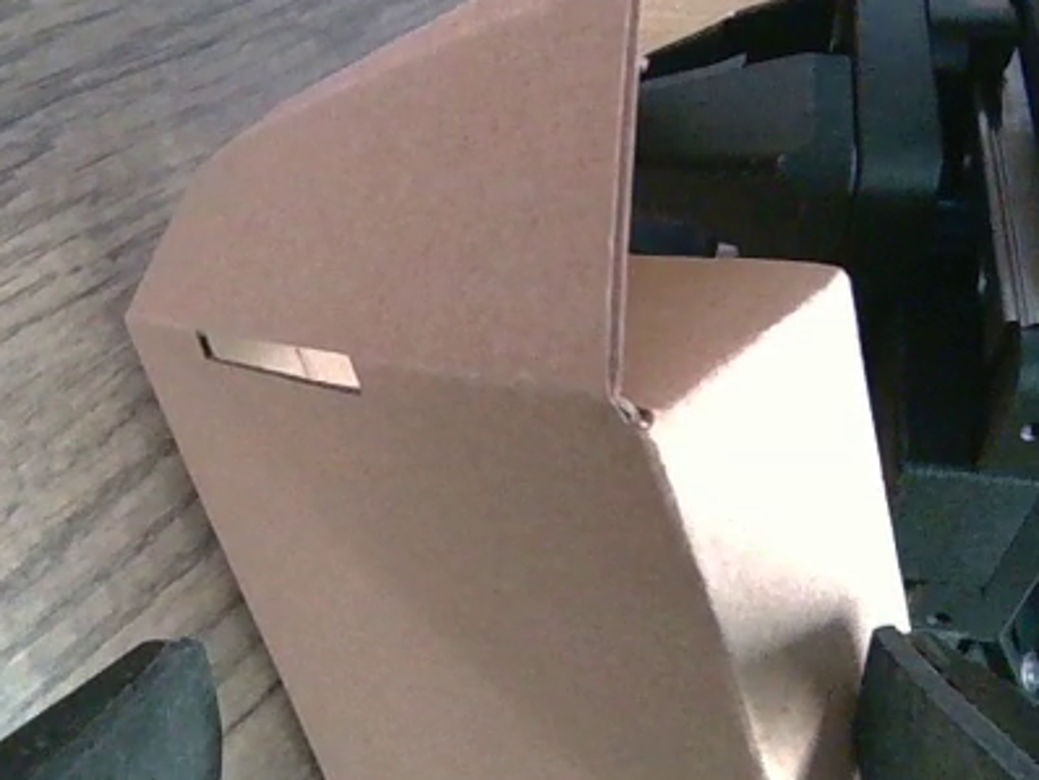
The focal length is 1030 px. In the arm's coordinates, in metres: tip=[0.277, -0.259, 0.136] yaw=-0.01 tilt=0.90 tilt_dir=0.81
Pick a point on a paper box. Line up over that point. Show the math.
Paper box: at (539, 486)
Where the gripper would land: (89, 606)
Gap right in the picture ≈ -0.005 m, after correcting for the viewing angle (in raw pixels, the point is right of the landing spot)
Gap up in the picture ≈ 0.020 m
Picture right, in the arm's axes = (cos(yaw), sin(yaw)) = (cos(-0.01), sin(-0.01)) = (1.000, -0.010)
Picture up, in the arm's axes = (-sin(yaw), cos(yaw)) = (0.010, 1.000)
Move = gap right × picture right + gap up × picture up = -0.005 × (1.000, -0.010) + 0.020 × (0.010, 1.000) = (-0.005, 0.020) m
New position = tip + move = (0.277, -0.259) + (-0.005, 0.020) = (0.272, -0.239) m
Distance to move = √((-0.005)² + 0.020²) = 0.021 m
Lined up before moving (within 0.02 m)? 0.021 ≥ 0.02, so no
